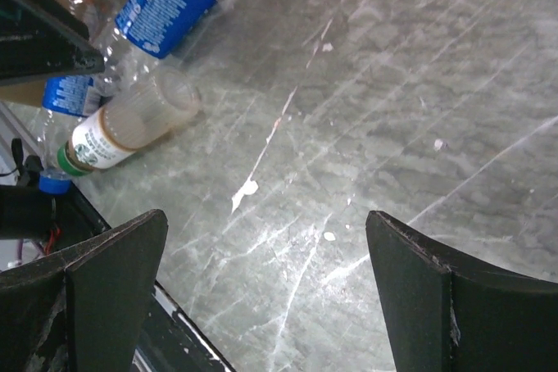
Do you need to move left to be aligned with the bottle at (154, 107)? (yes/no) Yes.
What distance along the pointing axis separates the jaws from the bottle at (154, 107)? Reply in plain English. About 15.6 centimetres.
